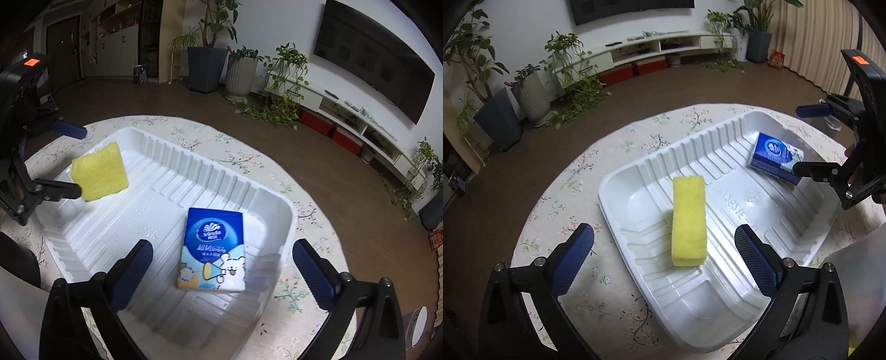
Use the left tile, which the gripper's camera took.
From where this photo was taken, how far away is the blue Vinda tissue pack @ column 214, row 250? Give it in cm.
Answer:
12.9 cm.
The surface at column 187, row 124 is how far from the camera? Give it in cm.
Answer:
29.1 cm.
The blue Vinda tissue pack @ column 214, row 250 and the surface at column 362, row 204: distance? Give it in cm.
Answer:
124.6 cm.
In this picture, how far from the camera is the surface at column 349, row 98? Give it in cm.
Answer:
112.8 cm.
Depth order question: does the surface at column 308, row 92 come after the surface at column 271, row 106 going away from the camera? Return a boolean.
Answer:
False
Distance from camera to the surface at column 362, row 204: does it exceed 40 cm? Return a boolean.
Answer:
True
